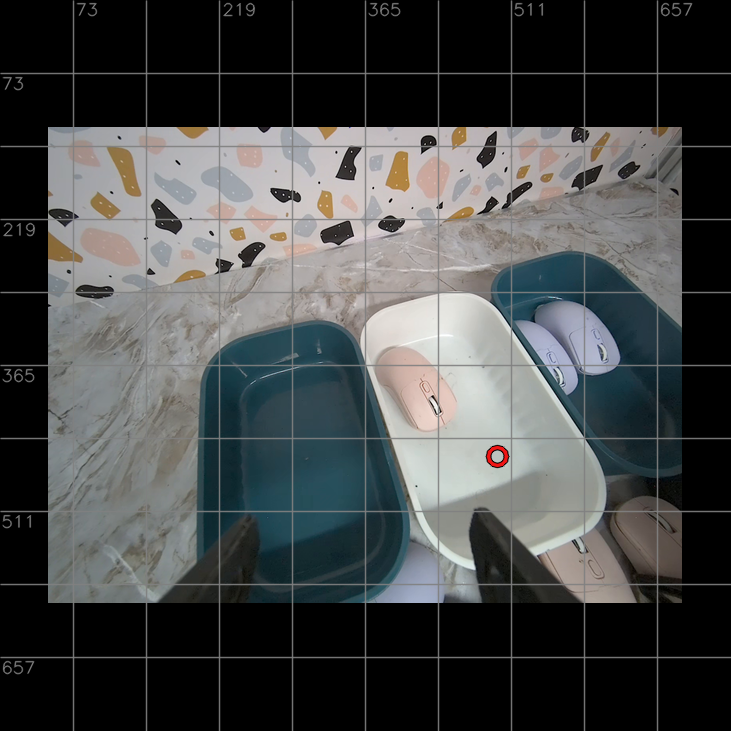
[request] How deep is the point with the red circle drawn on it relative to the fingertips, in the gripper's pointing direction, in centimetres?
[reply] Approximately 15.8 cm.
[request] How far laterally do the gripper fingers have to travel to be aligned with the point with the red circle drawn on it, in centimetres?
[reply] Right by 15.1 cm.
